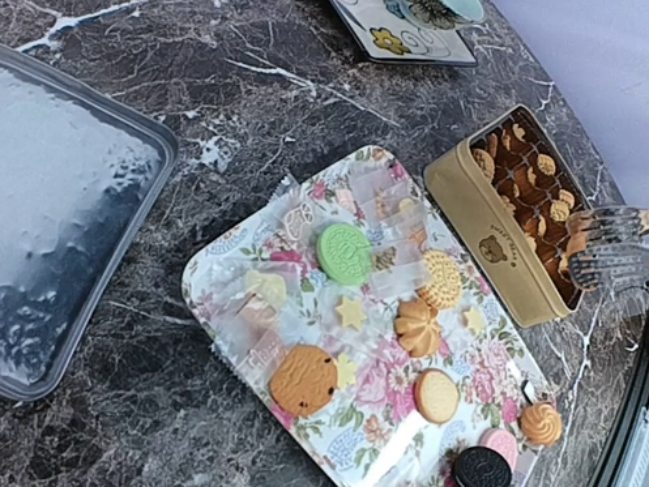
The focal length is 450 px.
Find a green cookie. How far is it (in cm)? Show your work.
Location: (344, 248)
Endpoints: (343, 223), (343, 285)
Apparent size = 285 - 223 = 62 px
Actual size: about 4.3 cm
Depth = focal length * actual size / apparent size = 450 * 4.3 / 62 = 31.2 cm
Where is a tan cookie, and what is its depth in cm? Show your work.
Location: (303, 385)
Endpoints: (285, 410), (327, 352)
Apparent size = sqrt((327 - 285)^2 + (410 - 352)^2) = 72 px
Actual size: about 4.3 cm
Depth = focal length * actual size / apparent size = 450 * 4.3 / 72 = 26.9 cm
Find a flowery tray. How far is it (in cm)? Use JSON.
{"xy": [381, 452], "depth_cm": 28.3}
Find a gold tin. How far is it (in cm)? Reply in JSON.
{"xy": [469, 200], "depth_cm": 35.6}
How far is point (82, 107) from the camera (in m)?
0.243
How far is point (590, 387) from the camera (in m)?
0.444
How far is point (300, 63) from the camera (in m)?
0.349
